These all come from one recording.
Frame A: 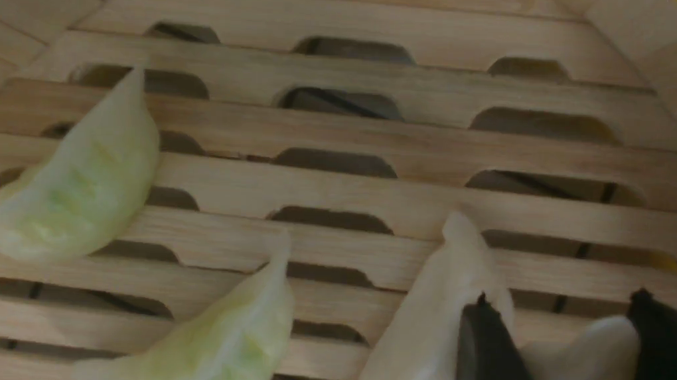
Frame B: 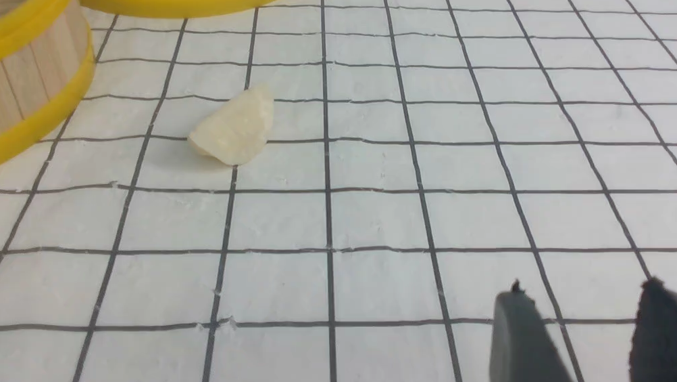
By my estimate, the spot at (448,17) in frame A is 0.150 meters from the camera.
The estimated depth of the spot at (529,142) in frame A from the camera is 0.150 meters.
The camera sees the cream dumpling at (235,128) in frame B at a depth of 0.321 meters.
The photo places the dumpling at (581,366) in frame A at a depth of 0.110 meters.
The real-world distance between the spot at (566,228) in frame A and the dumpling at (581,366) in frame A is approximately 0.044 meters.
